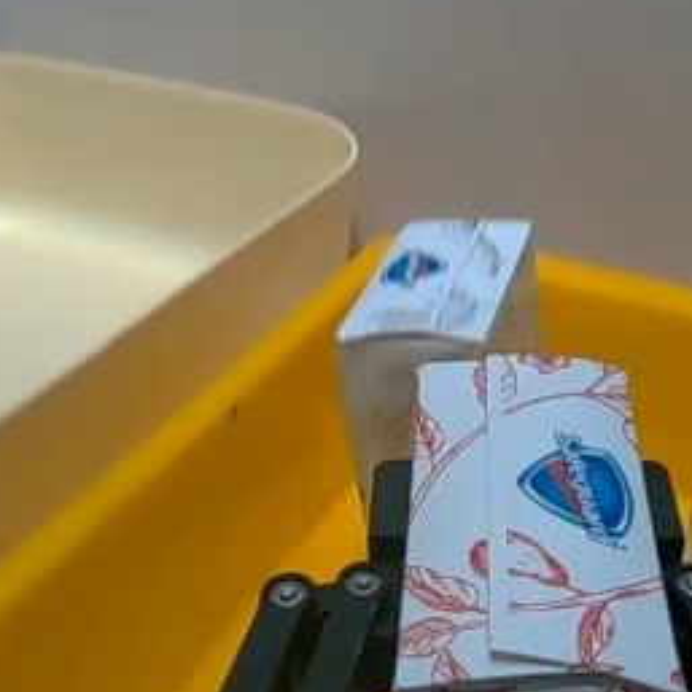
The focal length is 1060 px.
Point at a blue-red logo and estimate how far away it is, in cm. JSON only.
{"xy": [574, 477], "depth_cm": 15.1}
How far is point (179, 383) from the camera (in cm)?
30.2
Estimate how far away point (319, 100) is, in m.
0.42
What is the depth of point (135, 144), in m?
0.46
